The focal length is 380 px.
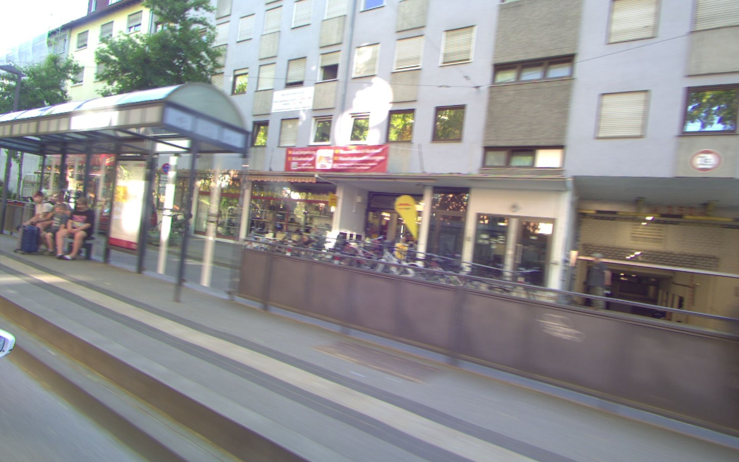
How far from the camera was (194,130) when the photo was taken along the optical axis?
5.08m

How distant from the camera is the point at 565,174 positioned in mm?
11813

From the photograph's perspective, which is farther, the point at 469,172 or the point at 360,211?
the point at 360,211

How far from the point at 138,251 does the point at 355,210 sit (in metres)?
10.7

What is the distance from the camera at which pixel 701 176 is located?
10099 mm

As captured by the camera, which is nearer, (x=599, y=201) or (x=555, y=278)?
(x=555, y=278)

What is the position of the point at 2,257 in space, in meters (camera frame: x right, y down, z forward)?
(-6.62, 0.28, 6.83)

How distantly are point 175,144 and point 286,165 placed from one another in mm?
9318

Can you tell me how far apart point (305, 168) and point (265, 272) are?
10.6 m

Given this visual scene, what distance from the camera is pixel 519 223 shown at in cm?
1246

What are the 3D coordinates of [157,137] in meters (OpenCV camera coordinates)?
(-3.98, -1.87, 7.07)

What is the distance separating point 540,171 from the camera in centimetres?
1211

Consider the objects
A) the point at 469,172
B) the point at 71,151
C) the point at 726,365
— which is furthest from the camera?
the point at 469,172

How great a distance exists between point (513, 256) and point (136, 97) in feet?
36.2

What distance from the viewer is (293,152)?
15.9 m

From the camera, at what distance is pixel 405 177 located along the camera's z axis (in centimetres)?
1300

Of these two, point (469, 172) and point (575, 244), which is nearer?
point (469, 172)

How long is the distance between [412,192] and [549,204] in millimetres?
5731

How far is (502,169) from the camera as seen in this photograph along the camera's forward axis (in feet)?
41.7

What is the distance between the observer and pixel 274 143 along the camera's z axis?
18.5 meters

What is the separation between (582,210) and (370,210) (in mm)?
8684

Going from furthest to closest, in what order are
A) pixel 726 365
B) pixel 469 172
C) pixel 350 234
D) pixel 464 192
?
pixel 350 234, pixel 464 192, pixel 469 172, pixel 726 365

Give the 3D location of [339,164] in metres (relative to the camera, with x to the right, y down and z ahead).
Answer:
(-1.21, -2.83, 14.59)
